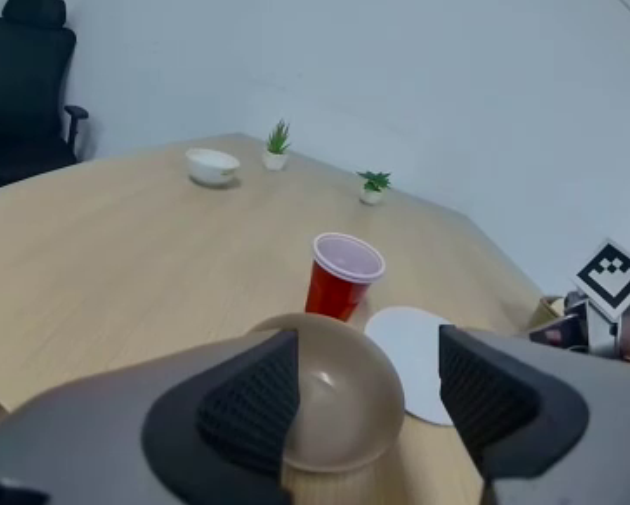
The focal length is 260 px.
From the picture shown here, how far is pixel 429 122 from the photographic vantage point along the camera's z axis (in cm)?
87.5

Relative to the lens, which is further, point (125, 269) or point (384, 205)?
point (384, 205)

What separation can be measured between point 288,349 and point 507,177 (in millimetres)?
1221

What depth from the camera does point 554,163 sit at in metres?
0.837

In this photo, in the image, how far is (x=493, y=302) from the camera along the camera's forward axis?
1.367 ft

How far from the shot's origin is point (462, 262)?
0.539m

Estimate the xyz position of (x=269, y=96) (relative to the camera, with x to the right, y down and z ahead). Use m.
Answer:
(-0.201, -0.615, 0.937)

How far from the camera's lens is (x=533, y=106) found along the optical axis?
748 mm

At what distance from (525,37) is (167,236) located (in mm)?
1363

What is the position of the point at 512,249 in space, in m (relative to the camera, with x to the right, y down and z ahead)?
(0.955, 0.017, 1.060)

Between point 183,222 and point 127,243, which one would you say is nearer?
point 127,243

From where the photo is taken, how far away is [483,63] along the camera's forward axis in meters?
0.719

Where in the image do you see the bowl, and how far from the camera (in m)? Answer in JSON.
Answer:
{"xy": [341, 398], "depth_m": 0.214}

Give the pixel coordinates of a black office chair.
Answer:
(28, 101)

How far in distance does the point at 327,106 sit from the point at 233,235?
2.575 ft

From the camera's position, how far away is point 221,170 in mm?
450

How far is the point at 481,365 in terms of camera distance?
62mm

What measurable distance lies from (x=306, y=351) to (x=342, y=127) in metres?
0.926
